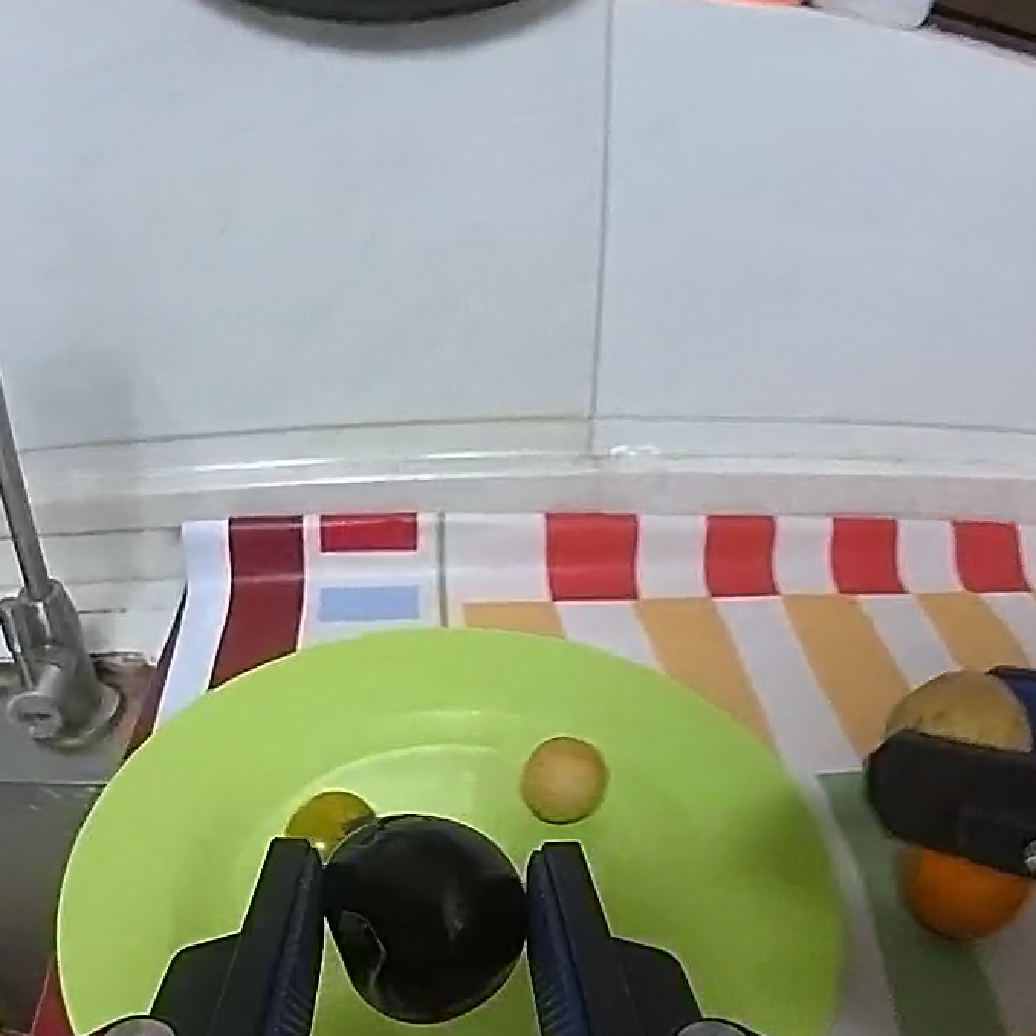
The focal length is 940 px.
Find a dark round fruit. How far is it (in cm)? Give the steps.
Location: (420, 899)
Endpoints: (424, 816), (424, 1023)
Span in the image = 1023 - 816 = 207 px
Actual span ~ 2.8 cm
Depth = focal length * actual span / span in the image = 940 * 2.8 / 207 = 12.7 cm
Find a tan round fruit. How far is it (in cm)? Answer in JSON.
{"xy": [566, 775], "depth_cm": 27.9}
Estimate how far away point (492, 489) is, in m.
0.399
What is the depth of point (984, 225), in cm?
34.1
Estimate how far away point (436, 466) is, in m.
0.400
